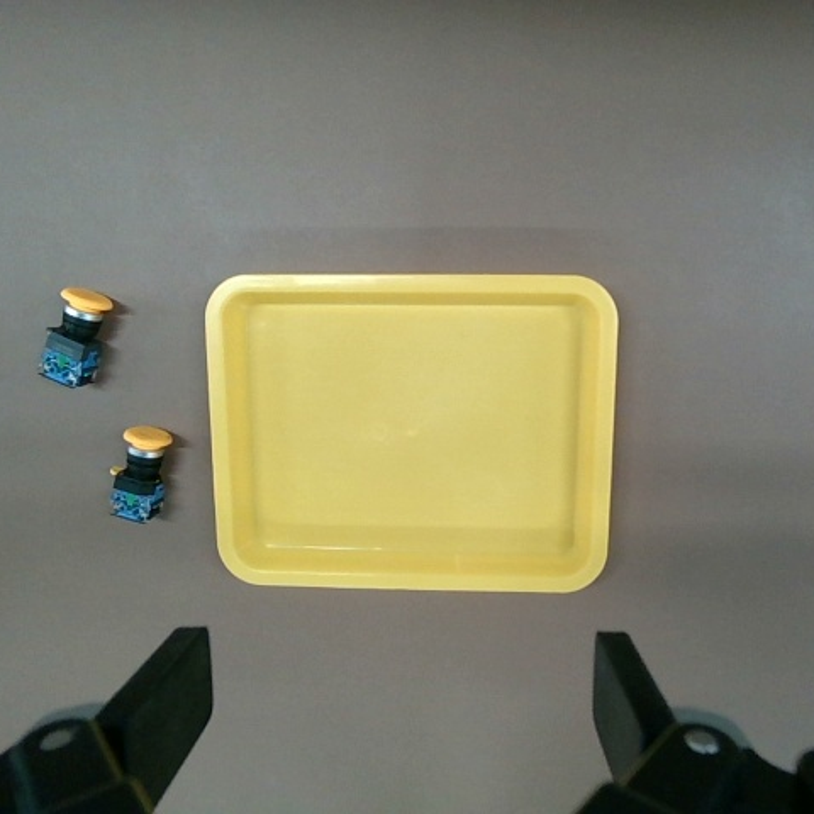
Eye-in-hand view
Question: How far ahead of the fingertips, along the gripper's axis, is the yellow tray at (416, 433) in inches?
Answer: 16.0 inches.

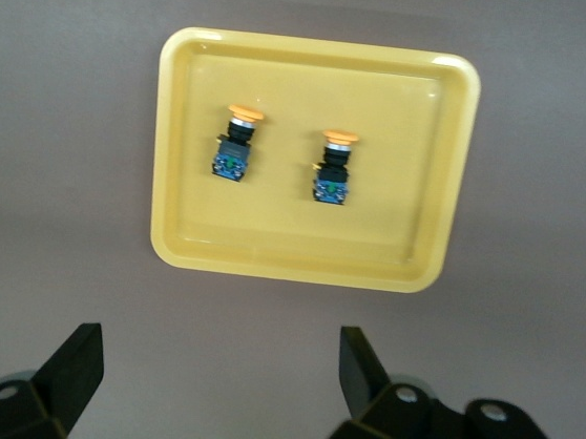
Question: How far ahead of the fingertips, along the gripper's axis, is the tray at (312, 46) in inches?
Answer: 10.9 inches.

